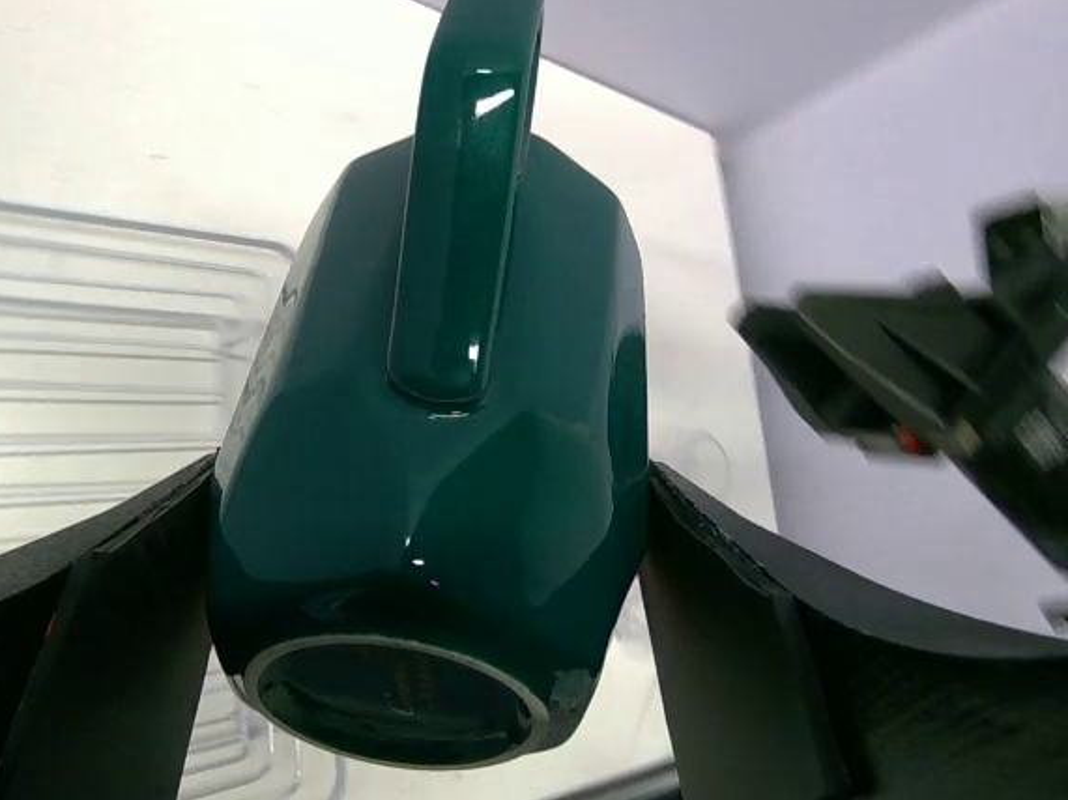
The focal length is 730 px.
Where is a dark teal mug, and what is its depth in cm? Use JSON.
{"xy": [434, 460], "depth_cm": 10.1}
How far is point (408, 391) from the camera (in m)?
0.105
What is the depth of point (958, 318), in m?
0.300
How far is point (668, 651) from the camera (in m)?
0.123
